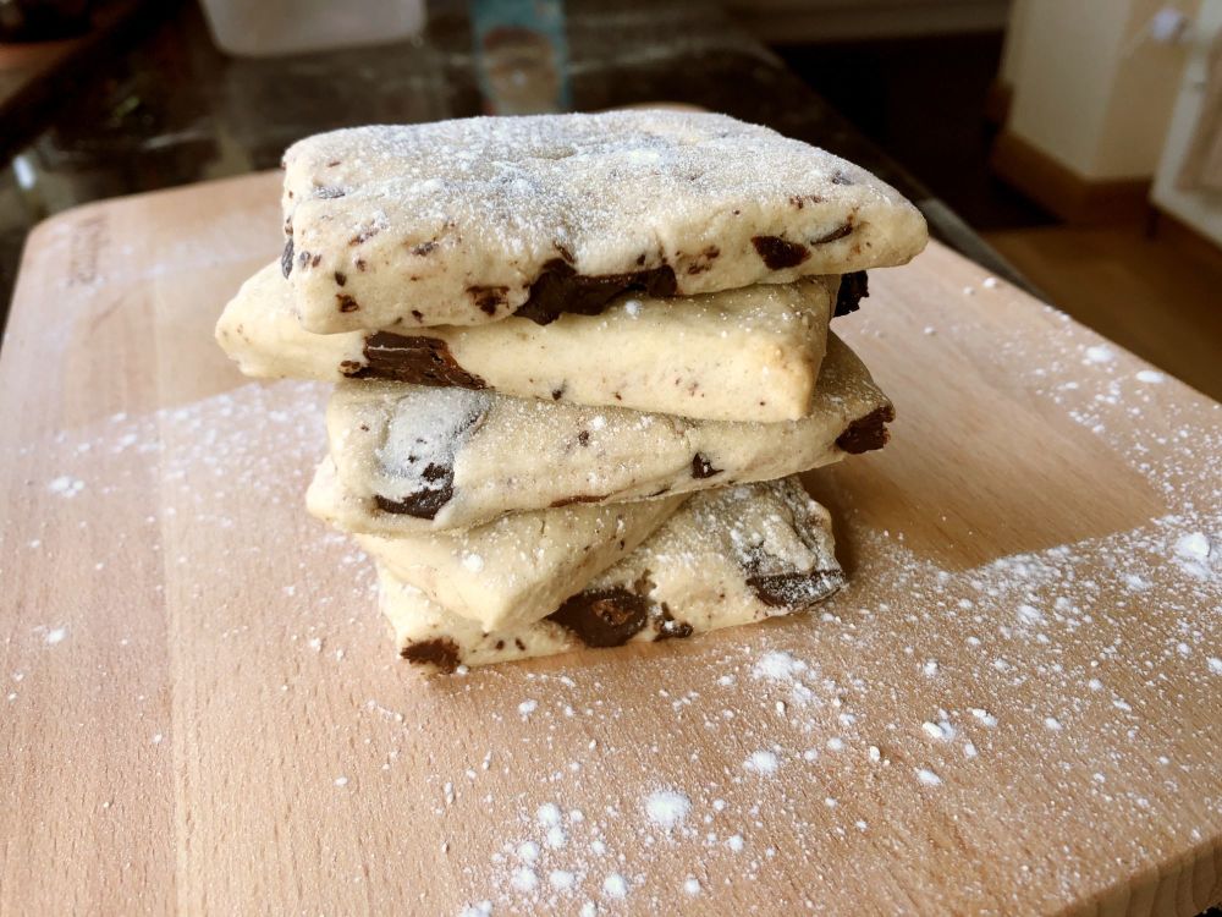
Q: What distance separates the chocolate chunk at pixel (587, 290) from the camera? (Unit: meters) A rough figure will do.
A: 0.15 m
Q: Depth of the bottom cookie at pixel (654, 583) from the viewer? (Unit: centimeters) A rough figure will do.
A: 18 cm
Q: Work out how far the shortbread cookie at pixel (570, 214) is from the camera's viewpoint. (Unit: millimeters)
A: 155 mm
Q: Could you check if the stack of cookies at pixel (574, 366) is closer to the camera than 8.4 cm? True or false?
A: False
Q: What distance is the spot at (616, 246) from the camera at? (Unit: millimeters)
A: 152 mm
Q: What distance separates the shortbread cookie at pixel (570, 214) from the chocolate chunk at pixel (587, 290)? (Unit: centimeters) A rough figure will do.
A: 1 cm
